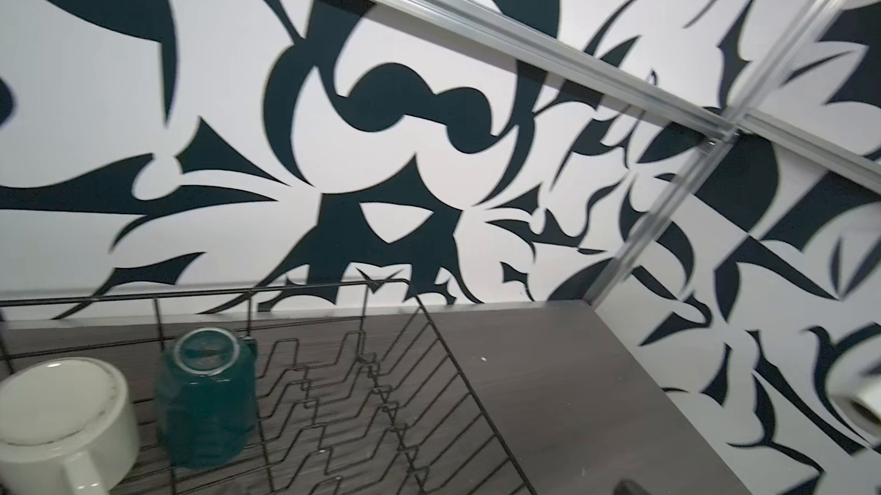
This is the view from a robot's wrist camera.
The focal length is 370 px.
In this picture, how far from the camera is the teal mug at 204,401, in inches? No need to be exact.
Roughly 12 inches.
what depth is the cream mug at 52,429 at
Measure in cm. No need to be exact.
Roughly 26 centimeters.
